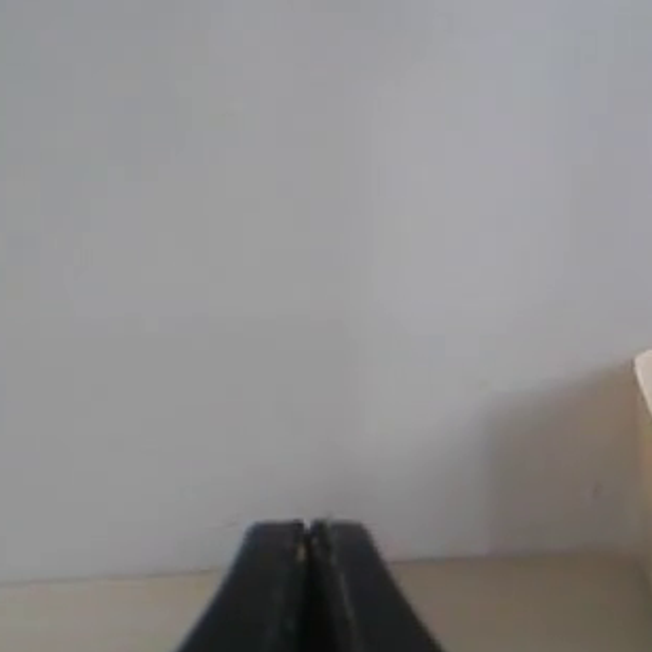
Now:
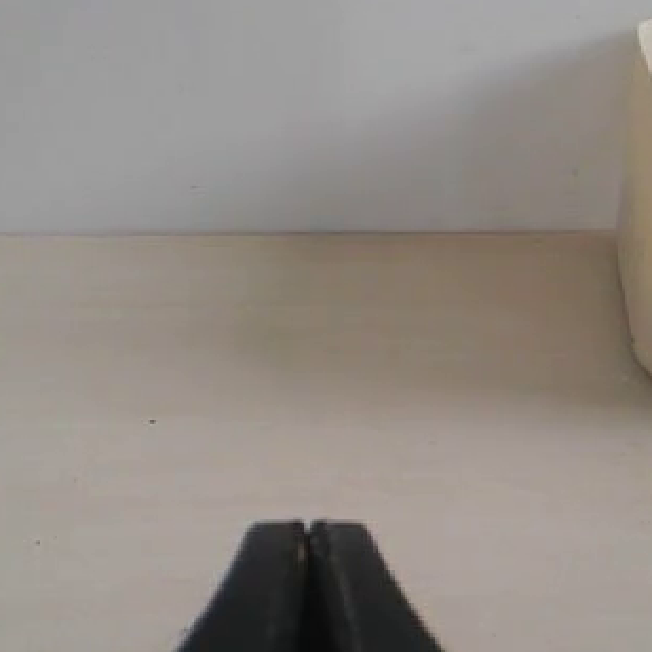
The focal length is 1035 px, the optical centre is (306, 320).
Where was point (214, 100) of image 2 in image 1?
[246, 443]
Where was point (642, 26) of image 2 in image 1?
[639, 358]
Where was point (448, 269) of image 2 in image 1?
[481, 597]
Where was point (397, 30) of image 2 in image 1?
[413, 372]
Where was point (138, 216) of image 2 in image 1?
[175, 556]
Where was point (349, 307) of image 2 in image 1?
hidden
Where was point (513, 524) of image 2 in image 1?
out of view
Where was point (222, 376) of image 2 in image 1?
out of view
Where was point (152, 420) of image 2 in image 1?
out of view
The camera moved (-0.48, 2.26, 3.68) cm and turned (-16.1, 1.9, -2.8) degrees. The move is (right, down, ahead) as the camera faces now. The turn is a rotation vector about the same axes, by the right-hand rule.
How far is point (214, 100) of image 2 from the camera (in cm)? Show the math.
Match in image 1: (246, 443)
Lens distortion: small
Without the rotation = (246, 443) rotated by (16.1, -1.9, 2.8) degrees = (212, 146)
Shift in y = 146 - 100 = 46 px
Pixels from centre = 146 - 320 = -174 px
Depth = (focal length * move down - pixels from centre * move ahead) / shift = (1035 * 2.26 - (-174) * 3.68) / 46 = (2339.1 - (-640.32)) / 46 = 2979.42 / 46 = 64.8 cm
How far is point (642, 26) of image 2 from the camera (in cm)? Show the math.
Match in image 1: (639, 358)
Lens distortion: small
Without the rotation = (639, 358) rotated by (16.1, -1.9, 2.8) degrees = (615, 79)
Shift in y = 79 - 26 = 53 px
Pixels from centre = 79 - 320 = -241 px
Depth = (focal length * move down - pixels from centre * move ahead) / shift = (1035 * 2.26 - (-241) * 3.68) / 53 = (2339.1 - (-886.88)) / 53 = 3225.98 / 53 = 60.9 cm
